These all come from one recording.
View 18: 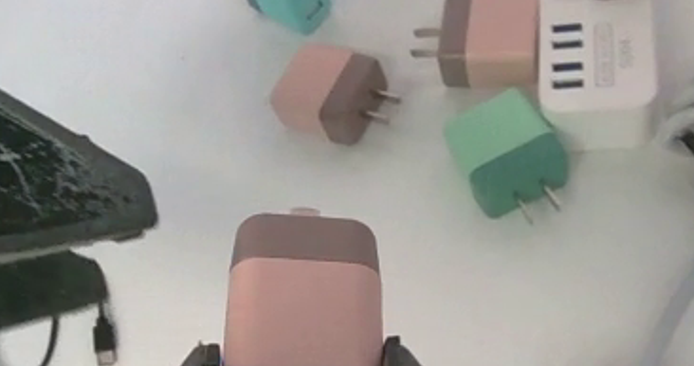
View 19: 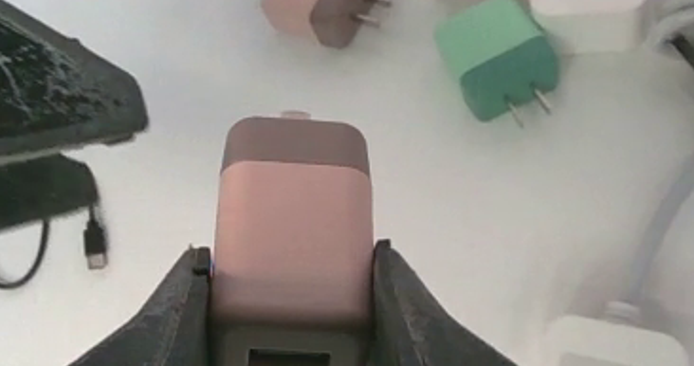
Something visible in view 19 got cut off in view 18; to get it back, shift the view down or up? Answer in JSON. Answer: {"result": "down"}
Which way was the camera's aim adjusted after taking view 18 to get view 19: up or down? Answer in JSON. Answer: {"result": "down"}
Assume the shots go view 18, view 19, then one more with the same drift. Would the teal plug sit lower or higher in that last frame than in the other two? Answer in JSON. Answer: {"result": "higher"}
